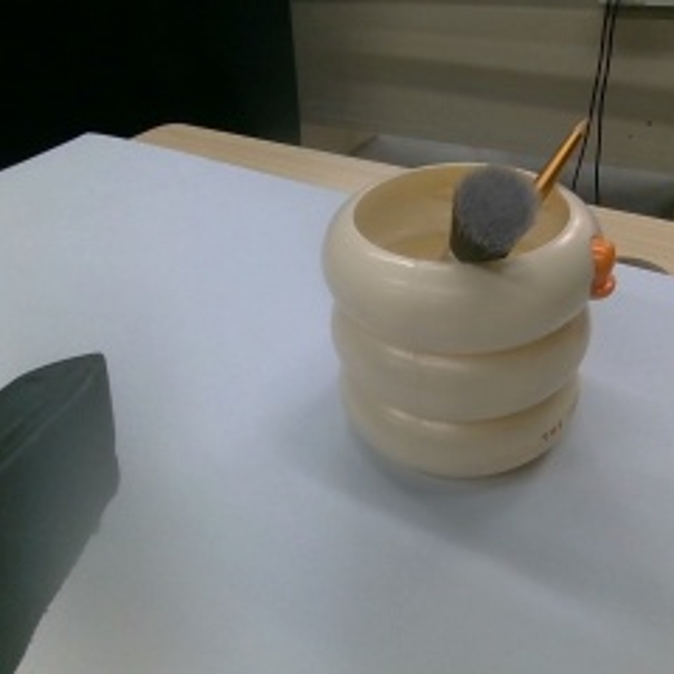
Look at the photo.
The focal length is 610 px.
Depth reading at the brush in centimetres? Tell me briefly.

From the lens, the brush is about 17.2 centimeters away.

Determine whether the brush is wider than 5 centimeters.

No.

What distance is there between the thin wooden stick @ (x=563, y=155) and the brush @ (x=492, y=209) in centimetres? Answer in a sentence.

The thin wooden stick and the brush sit about 7.4 centimeters from each other.

